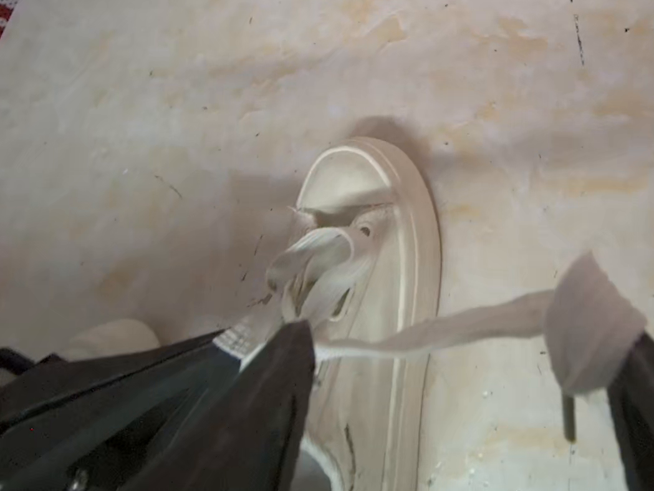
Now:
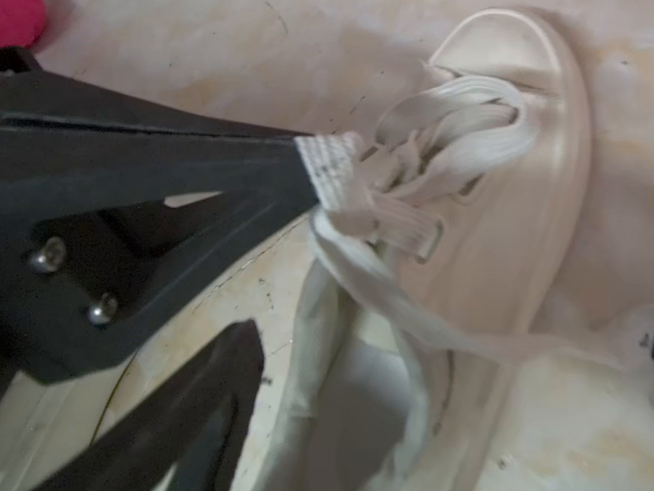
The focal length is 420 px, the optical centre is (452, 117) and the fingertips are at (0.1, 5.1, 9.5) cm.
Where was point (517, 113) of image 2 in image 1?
[349, 250]
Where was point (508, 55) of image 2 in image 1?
[349, 185]
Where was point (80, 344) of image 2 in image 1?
out of view
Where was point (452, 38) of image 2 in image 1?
[309, 181]
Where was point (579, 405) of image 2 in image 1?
[469, 414]
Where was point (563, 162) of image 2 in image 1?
[407, 248]
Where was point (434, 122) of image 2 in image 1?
[302, 267]
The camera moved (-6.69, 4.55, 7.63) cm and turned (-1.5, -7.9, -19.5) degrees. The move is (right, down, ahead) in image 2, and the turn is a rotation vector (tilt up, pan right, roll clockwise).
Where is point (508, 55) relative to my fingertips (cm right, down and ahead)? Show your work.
In image 1: (349, 185)
Lens distortion: small
Corrected for the turn = (349, 185) rotated by (1.5, 7.9, 19.5) degrees = (394, 145)
Disparity in x = 394 - 508 = -114 px
Pixels from centre = 394 - 452 = -58 px
Depth = (focal length × move right - pixels from centre × move ahead) / disparity = (420 × (-6.69) - (-58) × 7.63) / (-114) = (-2809.8 - (-442.54)) / (-114) = -2367.26 / (-114) = 20.8 cm
Right of the camera ≈ 2.8 cm
Down from the camera ≈ -2.9 cm
Offset = (right, down, depth) - fingertips = (2.8, -2.9, 20.8) - (0.1, 5.1, 9.5) = (2.7, -8.0, 11.3) cm
Between the fingers? no
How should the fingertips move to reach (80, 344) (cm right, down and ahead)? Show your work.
In image 1: out of view, so can't triangulate
Estimated depth ≈ 10.9 cm
Right of the camera ≈ -9.7 cm
Down from the camera ≈ 5.5 cm
Offset = (right, down, depth) - fingertips = (-9.7, 5.5, 10.9) - (0.1, 5.1, 9.5) = (-9.8, 0.4, 1.4) cm
Between the fingers? no
